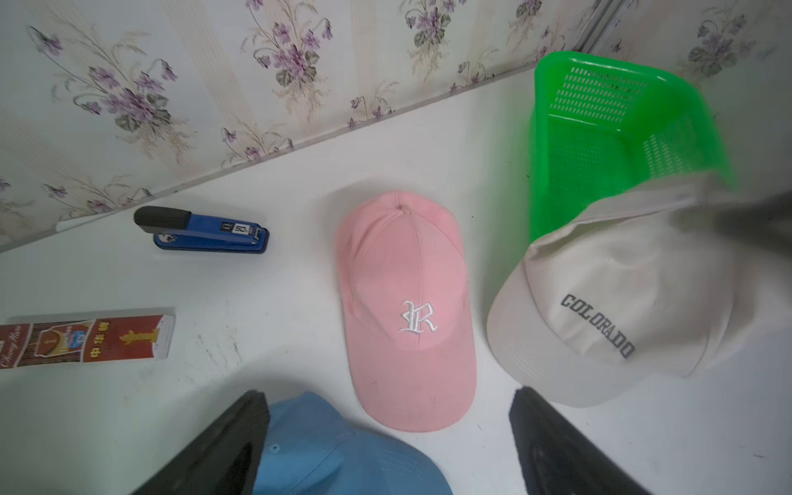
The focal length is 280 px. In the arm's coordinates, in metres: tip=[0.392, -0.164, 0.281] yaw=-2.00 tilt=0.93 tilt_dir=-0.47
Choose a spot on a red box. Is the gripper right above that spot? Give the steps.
Red box: at (86, 339)
Spot straight below the gripper: (379, 394)
Gap right in the picture: about -0.351 m
Gap up in the picture: about 0.055 m
Picture right, in the arm's axes = (cos(yaw), sin(yaw)) = (cos(-2.00), sin(-2.00)) = (-0.416, -0.909)
Picture up, in the arm's axes = (-sin(yaw), cos(yaw)) = (0.909, -0.416)
Move = gap right * picture right + gap up * picture up = -0.351 * (-0.416, -0.909) + 0.055 * (0.909, -0.416) = (0.196, 0.296) m
Target = tip + move = (0.392, -0.164) + (0.196, 0.296) = (0.588, 0.132) m
Distance to move = sqrt(0.196^2 + 0.296^2) = 0.355 m
Lined up (within 0.02 m)? 0.355 >= 0.02, so no
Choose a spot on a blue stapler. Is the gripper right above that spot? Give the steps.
Blue stapler: at (206, 230)
Spot straight below the gripper: (379, 394)
Gap right in the picture: about -0.229 m
Gap up in the picture: about 0.180 m
Picture right, in the arm's axes = (cos(yaw), sin(yaw)) = (cos(-2.00), sin(-2.00)) = (-0.416, -0.909)
Picture up, in the arm's axes = (-sin(yaw), cos(yaw)) = (0.909, -0.416)
Move = gap right * picture right + gap up * picture up = -0.229 * (-0.416, -0.909) + 0.180 * (0.909, -0.416) = (0.259, 0.133) m
Target = tip + move = (0.392, -0.164) + (0.259, 0.133) = (0.651, -0.031) m
Distance to move = sqrt(0.259^2 + 0.133^2) = 0.291 m
Lined up (within 0.02 m)? 0.291 >= 0.02, so no
